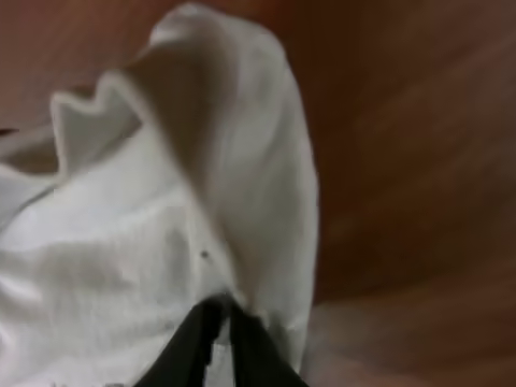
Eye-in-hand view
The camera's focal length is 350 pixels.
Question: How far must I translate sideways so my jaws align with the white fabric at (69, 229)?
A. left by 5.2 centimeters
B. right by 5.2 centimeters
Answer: A

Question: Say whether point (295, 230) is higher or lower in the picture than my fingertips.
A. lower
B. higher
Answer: B

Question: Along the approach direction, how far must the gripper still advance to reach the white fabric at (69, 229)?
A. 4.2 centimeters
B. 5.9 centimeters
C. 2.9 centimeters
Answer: C

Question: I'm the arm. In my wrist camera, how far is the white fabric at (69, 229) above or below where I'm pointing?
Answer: up by 1.1 centimeters

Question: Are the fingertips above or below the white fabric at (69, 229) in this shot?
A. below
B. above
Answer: A

